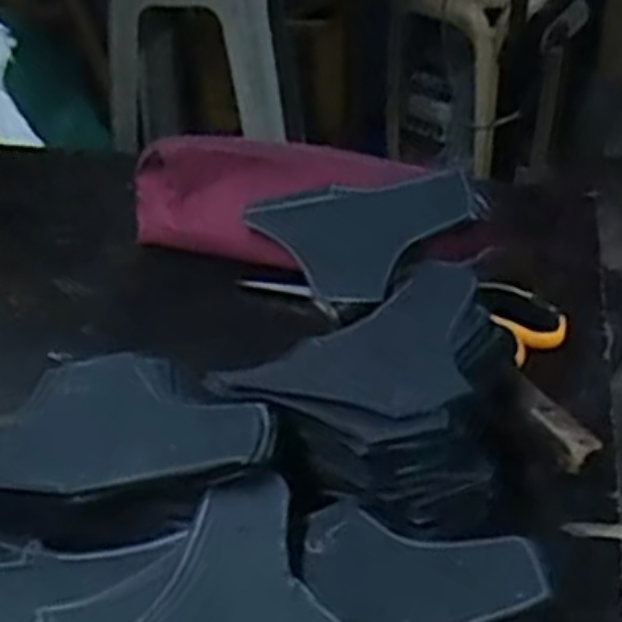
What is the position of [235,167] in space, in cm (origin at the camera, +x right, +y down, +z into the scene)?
(-4.8, -9.2, 64.7)

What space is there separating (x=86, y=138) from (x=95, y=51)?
276 millimetres

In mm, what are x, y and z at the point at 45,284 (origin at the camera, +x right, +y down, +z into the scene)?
(-174, -17, 662)

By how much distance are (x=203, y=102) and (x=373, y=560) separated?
1.886 metres

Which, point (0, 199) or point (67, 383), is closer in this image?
point (67, 383)

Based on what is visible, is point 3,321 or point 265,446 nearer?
point 265,446

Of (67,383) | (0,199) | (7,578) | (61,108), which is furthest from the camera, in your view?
(61,108)

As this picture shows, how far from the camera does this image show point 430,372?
475 mm

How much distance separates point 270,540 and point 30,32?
1931 millimetres

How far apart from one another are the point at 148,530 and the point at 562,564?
19.3 centimetres

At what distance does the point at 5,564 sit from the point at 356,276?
0.270 m

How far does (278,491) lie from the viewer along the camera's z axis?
16.96 inches

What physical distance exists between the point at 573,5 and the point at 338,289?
0.932 meters

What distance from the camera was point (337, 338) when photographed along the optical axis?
504 mm

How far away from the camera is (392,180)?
61.9 cm

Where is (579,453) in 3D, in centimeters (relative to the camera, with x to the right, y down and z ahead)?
(13.3, 7.0, 48.3)

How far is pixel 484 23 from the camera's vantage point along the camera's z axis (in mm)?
1873

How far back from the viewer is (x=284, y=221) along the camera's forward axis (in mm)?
624

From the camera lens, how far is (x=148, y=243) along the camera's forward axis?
2.222ft

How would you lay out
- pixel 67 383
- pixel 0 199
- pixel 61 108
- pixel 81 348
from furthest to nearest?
pixel 61 108 → pixel 0 199 → pixel 81 348 → pixel 67 383

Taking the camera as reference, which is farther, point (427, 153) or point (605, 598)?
point (427, 153)

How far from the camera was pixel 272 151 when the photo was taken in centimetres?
64.2

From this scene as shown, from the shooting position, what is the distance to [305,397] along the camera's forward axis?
45.6cm
